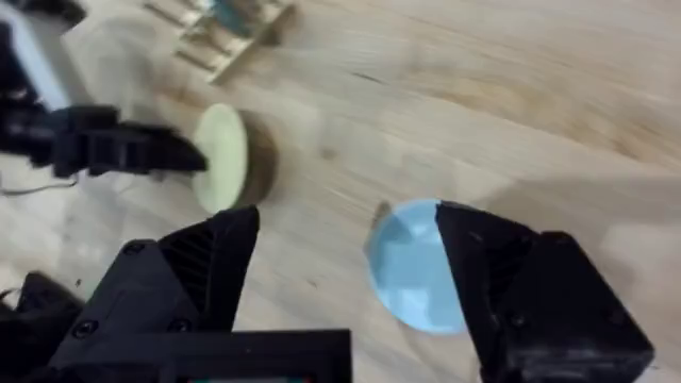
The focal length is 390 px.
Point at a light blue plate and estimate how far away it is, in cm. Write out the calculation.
Pixel: (412, 281)
Opposite edges: (398, 205), (423, 330)
Span in the image = √((423 - 398)² + (330 - 205)²) = 127 px
Physical span ≈ 11.2 cm
Depth = focal length × physical span / span in the image = 390 × 11.2 / 127 = 34.4 cm
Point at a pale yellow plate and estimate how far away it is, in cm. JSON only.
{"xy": [220, 139], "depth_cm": 40.6}
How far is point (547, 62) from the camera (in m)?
0.326
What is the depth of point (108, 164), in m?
0.370
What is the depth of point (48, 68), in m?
0.356
